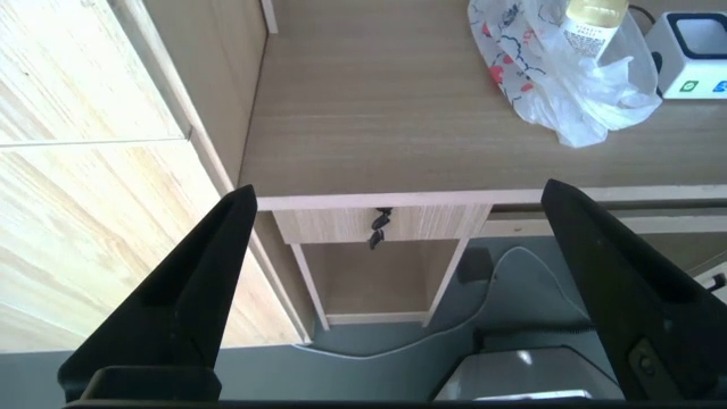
Which has more distance from the camera: the spot at pixel (645, 216) or the spot at pixel (22, 227)?
The spot at pixel (645, 216)
If you measured from the camera, would the spot at pixel (661, 21) or the spot at pixel (378, 333) be closer?
The spot at pixel (661, 21)
I'm trying to figure out if the spot at pixel (182, 110) or the spot at pixel (105, 74) is closer to the camera. Which?
The spot at pixel (105, 74)
Say the depth of the spot at pixel (204, 106).
35.1 cm
Can you measure the spot at pixel (378, 333) to the spot at pixel (22, 227)?
80.5 cm
Could you work out the distance between the spot at pixel (105, 74) and the spot at pixel (645, 216)?
63.8 cm
